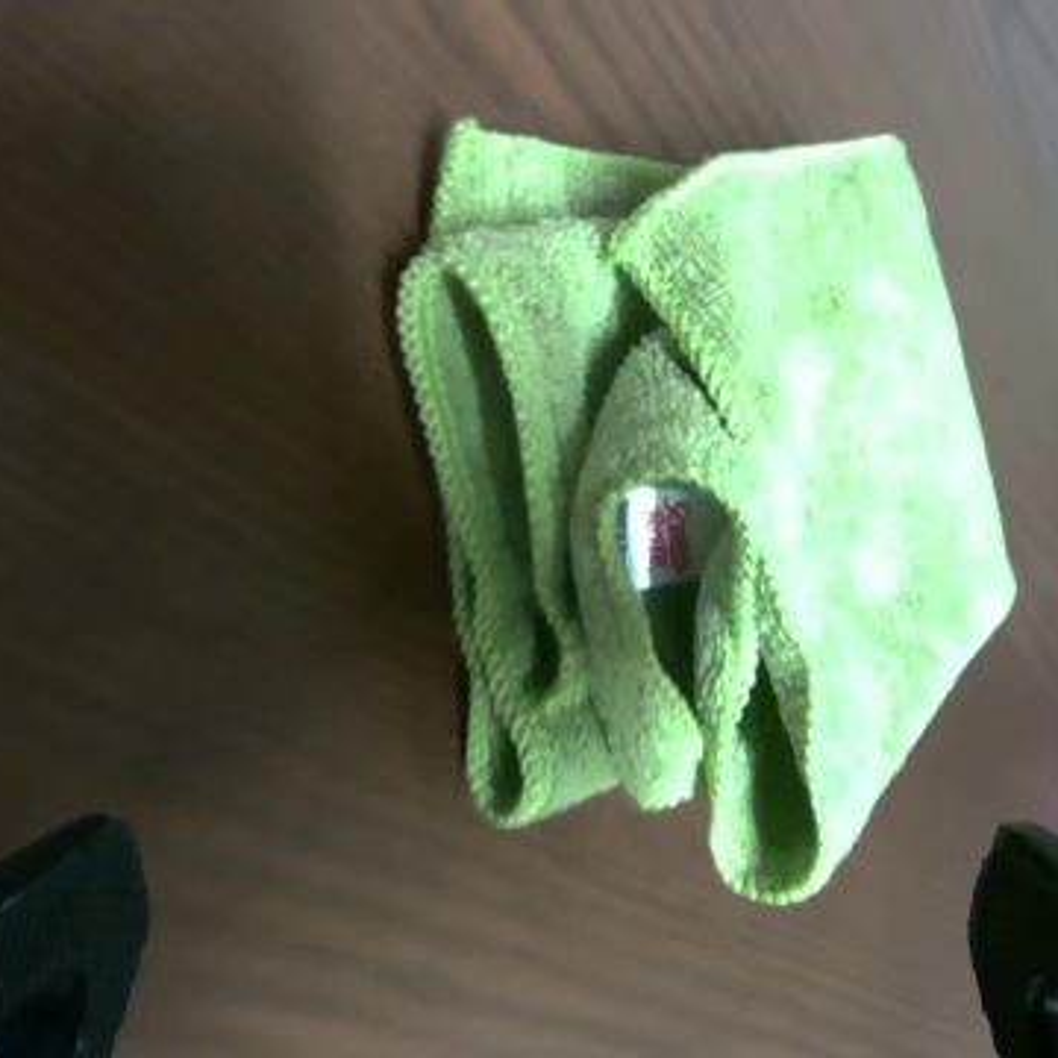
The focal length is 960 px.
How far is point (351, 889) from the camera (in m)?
0.146
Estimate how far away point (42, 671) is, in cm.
11.6
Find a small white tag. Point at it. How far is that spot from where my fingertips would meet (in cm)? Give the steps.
Where the fingertips would meet: at (539, 869), depth ≈ 9.5 cm
Small white tag: at (671, 512), depth ≈ 15.0 cm
Forward = object depth − fingertip depth = 15.0 − 9.5 = 5.5 cm
Right of the fingertips ≈ 2.0 cm
Down from the fingertips ≈ -3.7 cm
Total distance = √(forward² + right² + down²) = √(5.5² + 2.0² + (-3.7)²) = 6.9 cm
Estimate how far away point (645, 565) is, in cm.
15.0
